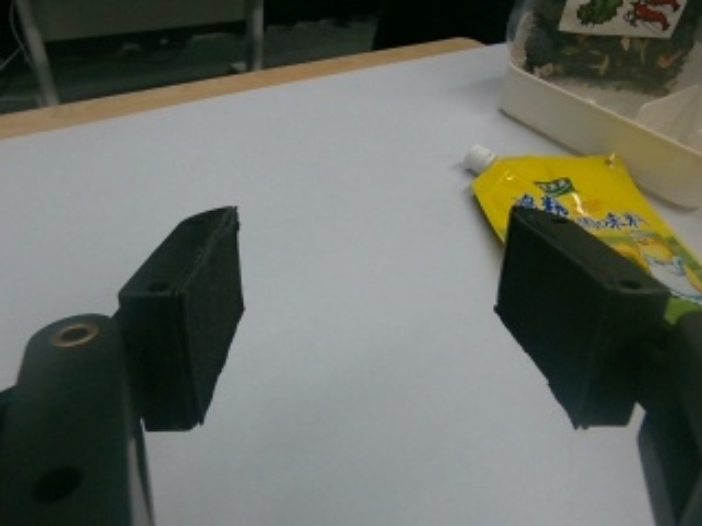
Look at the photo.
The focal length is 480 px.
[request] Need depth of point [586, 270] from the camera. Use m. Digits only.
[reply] 0.081
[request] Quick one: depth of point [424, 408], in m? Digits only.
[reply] 0.234
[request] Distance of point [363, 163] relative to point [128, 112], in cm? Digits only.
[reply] 20.6
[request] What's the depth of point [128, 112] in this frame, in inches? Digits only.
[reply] 15.9
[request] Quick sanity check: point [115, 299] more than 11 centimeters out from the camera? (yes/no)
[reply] Yes
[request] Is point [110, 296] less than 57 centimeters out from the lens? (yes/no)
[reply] Yes
